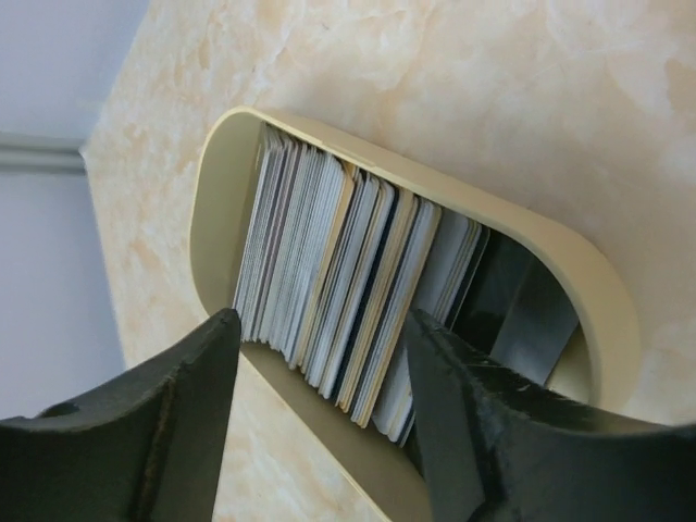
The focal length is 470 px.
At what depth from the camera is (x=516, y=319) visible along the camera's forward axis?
13.4 centimetres

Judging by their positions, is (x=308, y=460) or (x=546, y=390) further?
(x=308, y=460)

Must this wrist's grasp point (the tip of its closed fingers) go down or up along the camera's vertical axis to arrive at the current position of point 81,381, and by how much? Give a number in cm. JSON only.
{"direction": "down", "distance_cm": 9.7}

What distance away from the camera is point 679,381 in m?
0.128

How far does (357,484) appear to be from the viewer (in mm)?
152

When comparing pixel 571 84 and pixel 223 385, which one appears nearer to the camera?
pixel 223 385

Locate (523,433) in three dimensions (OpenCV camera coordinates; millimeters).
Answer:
(23, 23, 63)

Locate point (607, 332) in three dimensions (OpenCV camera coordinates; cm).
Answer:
(6.0, 1.7, 11.2)

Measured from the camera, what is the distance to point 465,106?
166 millimetres

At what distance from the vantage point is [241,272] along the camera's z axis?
0.630ft

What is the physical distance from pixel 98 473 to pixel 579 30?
0.158 m

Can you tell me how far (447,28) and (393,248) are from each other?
0.084 metres

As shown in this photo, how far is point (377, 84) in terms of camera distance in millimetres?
192

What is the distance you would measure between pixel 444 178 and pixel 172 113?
0.243m

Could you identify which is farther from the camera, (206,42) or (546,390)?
(206,42)

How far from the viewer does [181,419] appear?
8.5cm

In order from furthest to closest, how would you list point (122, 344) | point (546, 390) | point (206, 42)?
1. point (122, 344)
2. point (206, 42)
3. point (546, 390)

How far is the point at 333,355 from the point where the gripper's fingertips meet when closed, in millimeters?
25

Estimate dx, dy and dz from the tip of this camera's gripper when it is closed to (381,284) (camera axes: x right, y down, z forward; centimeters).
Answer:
(1.9, -1.2, 0.3)

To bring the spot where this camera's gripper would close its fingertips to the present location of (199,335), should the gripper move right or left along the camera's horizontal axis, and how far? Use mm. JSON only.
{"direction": "left", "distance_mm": 29}

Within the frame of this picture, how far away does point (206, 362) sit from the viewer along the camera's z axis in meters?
0.103

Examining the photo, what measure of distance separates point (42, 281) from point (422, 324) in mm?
456

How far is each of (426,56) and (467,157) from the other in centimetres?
4.2

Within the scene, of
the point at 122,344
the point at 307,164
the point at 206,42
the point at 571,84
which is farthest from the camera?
the point at 122,344

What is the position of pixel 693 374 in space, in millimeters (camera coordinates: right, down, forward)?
(90, 30, 126)

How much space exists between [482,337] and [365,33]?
0.435 ft

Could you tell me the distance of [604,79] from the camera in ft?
0.443
